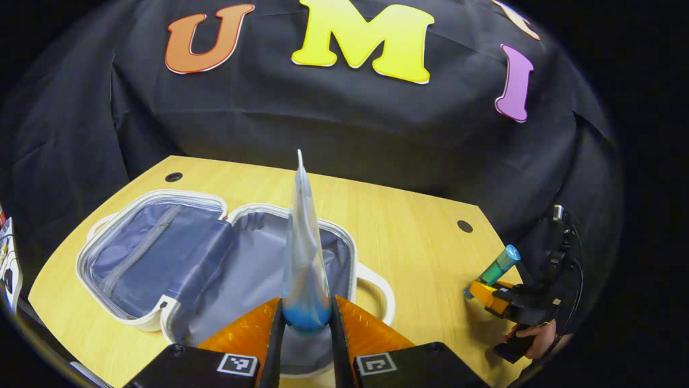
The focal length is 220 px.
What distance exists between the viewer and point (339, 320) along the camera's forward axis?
0.328 ft

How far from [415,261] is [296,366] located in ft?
1.02

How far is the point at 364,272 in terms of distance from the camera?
302mm

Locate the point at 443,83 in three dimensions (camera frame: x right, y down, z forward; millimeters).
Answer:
(265, -320, 441)

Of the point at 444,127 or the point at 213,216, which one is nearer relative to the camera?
the point at 213,216

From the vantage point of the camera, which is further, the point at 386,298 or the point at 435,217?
the point at 435,217

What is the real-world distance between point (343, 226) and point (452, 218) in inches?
13.11

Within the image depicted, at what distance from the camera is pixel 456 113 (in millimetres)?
484

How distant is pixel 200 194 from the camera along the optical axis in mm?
333

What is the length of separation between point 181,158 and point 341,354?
0.76 meters

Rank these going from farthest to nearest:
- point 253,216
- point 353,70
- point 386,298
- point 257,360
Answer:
point 353,70, point 253,216, point 386,298, point 257,360

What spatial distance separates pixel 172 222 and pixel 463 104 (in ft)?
2.38

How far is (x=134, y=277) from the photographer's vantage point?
6.57 inches

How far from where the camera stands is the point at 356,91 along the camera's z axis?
469mm

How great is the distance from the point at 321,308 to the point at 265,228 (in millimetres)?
282

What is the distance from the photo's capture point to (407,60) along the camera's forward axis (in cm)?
42.0

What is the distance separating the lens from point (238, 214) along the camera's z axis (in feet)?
1.04

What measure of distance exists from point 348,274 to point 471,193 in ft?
1.84

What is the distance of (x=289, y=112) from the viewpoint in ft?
1.63

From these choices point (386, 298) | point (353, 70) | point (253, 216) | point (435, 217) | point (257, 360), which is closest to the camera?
point (257, 360)

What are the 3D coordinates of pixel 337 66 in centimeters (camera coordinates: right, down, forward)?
(-0.2, -34.7, 43.3)

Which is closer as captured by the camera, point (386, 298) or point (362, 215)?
point (386, 298)

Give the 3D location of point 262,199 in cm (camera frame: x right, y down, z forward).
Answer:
(-18.7, 1.4, 46.6)
